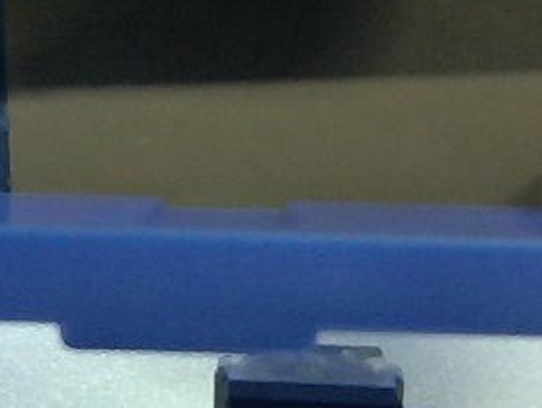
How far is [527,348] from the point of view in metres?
0.229

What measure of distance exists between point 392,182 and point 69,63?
92 millimetres

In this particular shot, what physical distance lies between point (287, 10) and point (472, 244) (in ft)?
0.470

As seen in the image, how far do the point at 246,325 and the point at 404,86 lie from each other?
145mm

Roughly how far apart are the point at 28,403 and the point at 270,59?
0.351 ft

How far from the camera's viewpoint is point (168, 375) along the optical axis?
22.8cm

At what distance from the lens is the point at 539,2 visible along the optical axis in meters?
0.237

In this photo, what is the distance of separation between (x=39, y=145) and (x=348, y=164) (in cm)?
8.3

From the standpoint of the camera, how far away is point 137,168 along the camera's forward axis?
24.2cm

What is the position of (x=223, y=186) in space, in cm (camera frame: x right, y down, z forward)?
(-1.3, -0.5, 24.2)

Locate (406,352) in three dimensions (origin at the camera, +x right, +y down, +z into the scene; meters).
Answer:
(0.033, 0.036, 0.229)

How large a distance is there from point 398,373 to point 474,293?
0.054 meters

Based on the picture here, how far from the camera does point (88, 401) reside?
0.229 m

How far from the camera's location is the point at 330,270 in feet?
0.350

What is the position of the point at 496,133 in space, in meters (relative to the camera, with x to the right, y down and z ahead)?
(0.060, -0.019, 0.241)

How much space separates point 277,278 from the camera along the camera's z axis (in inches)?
4.20

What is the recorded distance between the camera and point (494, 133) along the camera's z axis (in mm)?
241

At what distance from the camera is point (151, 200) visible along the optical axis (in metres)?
0.242
